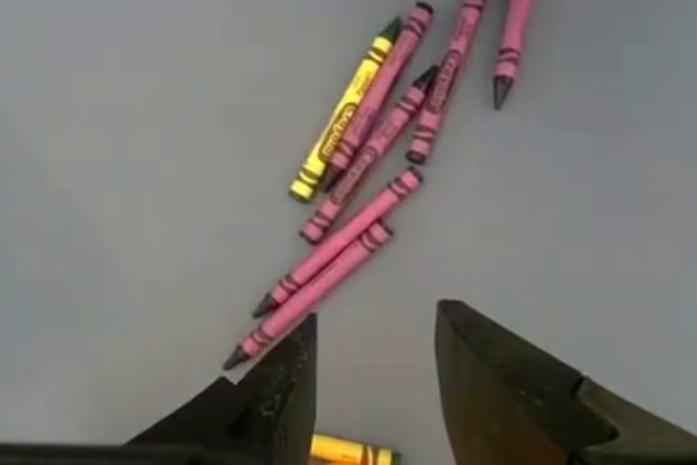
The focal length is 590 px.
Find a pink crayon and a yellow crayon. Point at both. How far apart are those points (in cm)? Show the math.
Pink crayon: at (402, 186), depth: about 24.1 cm
Yellow crayon: at (310, 173), depth: about 25.2 cm
Offset in the image plane: about 3.8 cm
Depth offset = 25.2 - 24.1 = 1.1 cm
Total distance = sqrt(offset in the image plane^2 + depth offset^2) = sqrt(3.8^2 + 1.1^2) = 4.0 cm
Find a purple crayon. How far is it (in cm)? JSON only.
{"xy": [474, 0], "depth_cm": 24.4}
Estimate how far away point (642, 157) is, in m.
0.23
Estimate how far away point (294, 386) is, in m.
0.07
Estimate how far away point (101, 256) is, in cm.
28.1
